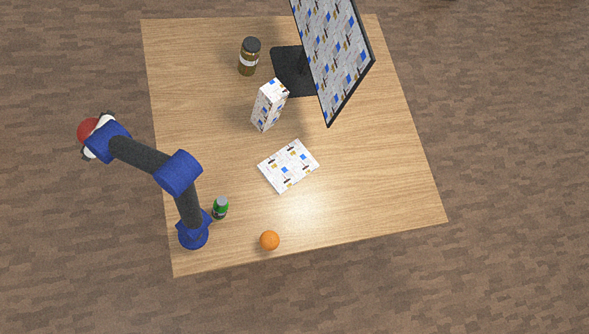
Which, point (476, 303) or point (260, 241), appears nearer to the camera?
point (260, 241)

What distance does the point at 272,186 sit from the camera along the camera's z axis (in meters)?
1.352

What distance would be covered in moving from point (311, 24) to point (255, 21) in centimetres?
34.1

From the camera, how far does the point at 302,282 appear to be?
201.5cm

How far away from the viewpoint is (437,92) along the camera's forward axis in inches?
104.60

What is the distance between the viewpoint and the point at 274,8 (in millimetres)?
2592

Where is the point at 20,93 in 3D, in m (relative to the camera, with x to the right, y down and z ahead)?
(-1.348, -0.360, 2.027)

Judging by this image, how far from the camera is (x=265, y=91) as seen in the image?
1233mm

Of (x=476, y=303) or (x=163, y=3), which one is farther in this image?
(x=163, y=3)

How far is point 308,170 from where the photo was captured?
139.1cm

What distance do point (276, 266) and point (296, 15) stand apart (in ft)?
3.833

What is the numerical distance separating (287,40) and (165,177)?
973 millimetres

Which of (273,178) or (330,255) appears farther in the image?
(330,255)

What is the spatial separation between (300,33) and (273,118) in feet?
1.067

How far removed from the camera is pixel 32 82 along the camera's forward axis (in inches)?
81.16

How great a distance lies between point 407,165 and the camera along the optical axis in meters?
1.505

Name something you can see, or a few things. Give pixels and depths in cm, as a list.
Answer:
- bottle [219, 207]: 117.2 cm
- box [269, 105]: 125.0 cm
- jar [249, 56]: 136.6 cm
- monitor [325, 54]: 126.0 cm

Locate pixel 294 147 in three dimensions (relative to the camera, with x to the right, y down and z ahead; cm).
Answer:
(0.1, -6.8, 141.1)
